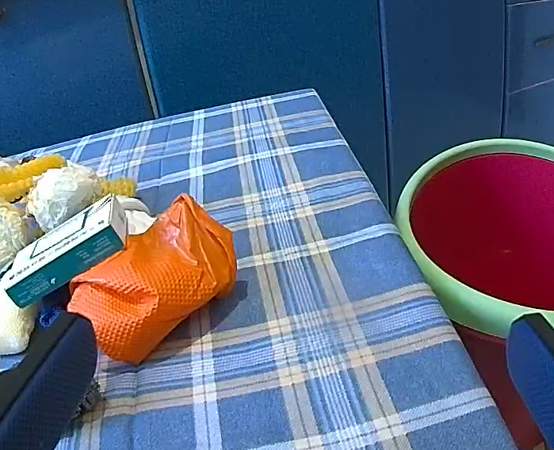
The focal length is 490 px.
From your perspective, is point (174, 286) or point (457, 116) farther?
point (457, 116)

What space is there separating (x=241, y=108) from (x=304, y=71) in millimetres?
344

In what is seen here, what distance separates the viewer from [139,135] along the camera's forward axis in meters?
0.575

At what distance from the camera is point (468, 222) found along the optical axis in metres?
0.483

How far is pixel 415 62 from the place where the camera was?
3.211 feet

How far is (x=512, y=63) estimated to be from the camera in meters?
1.099

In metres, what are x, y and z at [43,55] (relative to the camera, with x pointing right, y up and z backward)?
(-0.382, 0.262, -0.688)

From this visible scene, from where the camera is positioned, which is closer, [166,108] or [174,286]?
[174,286]

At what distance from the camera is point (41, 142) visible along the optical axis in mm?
753

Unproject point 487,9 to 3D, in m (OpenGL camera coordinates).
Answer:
(0.493, 0.500, -0.987)

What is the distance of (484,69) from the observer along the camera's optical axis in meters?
1.070

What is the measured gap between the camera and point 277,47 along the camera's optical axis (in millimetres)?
841

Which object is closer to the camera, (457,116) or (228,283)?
(228,283)

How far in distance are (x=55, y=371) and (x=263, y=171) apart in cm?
36.8

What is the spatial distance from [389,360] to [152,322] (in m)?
0.132

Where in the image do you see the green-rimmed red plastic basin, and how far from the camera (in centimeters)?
(536, 238), 47.4 centimeters

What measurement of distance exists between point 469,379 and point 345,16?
794mm

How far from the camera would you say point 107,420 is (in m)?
0.247
